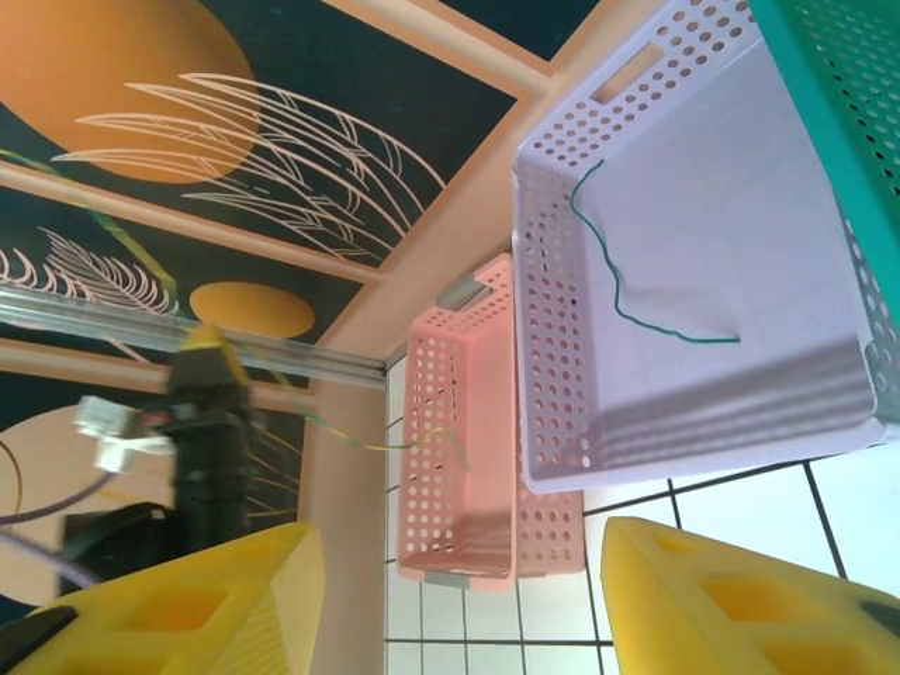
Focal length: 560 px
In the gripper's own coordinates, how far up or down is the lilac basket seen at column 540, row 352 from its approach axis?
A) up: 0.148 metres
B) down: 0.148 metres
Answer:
B) down: 0.148 metres
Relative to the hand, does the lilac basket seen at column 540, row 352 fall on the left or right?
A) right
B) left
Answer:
A) right
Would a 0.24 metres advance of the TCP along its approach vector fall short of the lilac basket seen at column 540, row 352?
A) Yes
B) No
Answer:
A) Yes
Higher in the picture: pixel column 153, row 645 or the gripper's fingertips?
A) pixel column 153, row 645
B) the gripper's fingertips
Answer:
B) the gripper's fingertips
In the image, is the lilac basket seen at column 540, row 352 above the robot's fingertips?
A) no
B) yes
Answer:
B) yes
